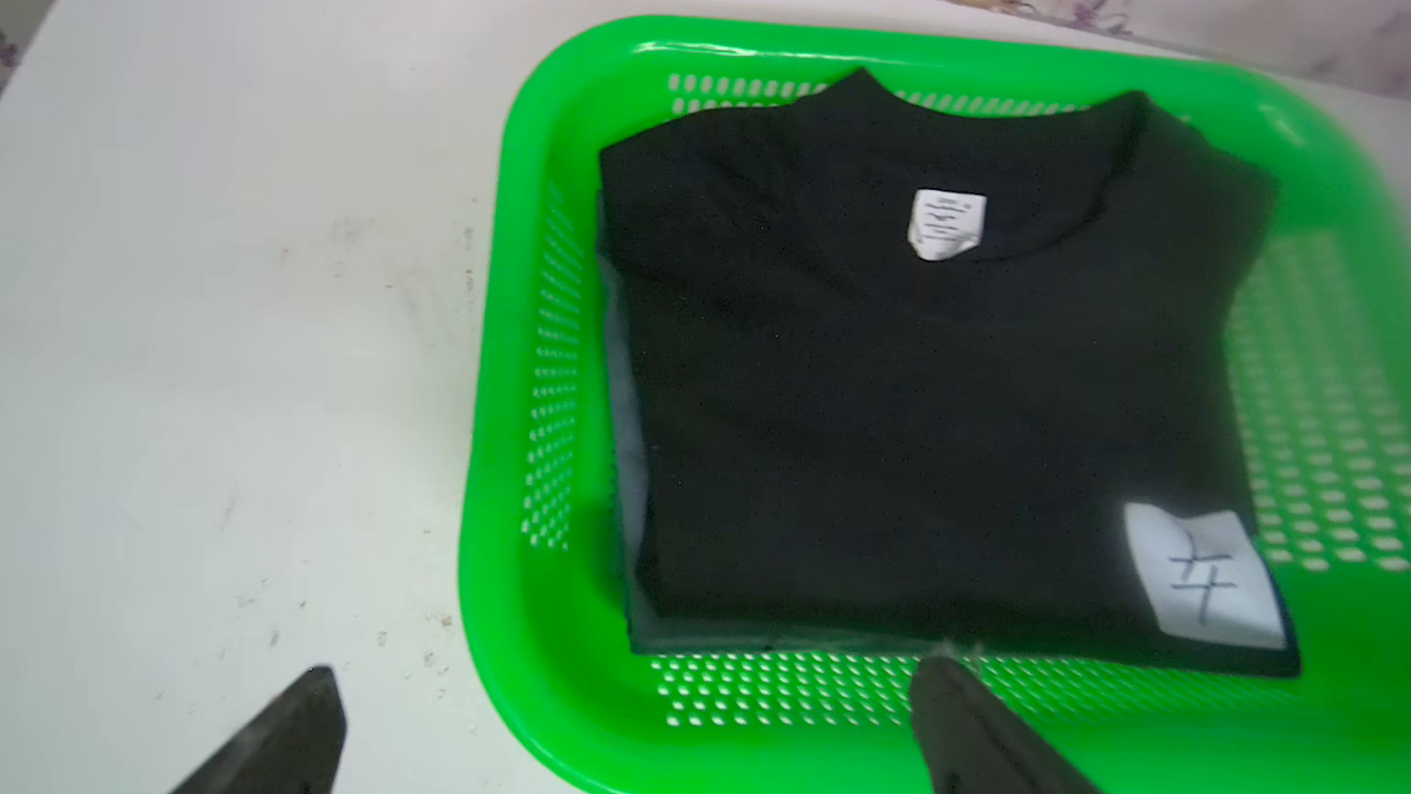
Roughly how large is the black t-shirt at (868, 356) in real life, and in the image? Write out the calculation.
True size ≈ 27.1 cm
Edges: (628, 337), (1226, 385)
Size in the image = √((1226 − 628)² + (385 − 337)²) = 600 px
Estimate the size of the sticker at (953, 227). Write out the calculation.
True size ≈ 3.3 cm
Edges: (909, 222), (982, 231)
Size in the image = √((982 − 909)² + (231 − 222)²) = 74 px
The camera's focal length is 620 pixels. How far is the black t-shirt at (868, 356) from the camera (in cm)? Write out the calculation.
Depth = focal length × true size / size in the image = 620 × 27.1 / 600 = 28.0 cm
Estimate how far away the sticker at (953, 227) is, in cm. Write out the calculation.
Depth = focal length × true size / size in the image = 620 × 3.3 / 74 = 27.6 cm
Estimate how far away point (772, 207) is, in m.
0.282
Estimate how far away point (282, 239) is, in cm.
31.6
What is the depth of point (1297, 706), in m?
0.223
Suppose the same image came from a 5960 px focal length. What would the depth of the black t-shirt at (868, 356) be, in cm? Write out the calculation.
Depth = focal length × true size / size in the image = 5960 × 27.1 / 600 = 269.2 cm
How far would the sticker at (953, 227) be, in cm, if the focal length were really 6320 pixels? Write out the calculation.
Depth = focal length × true size / size in the image = 6320 × 3.3 / 74 = 281.8 cm
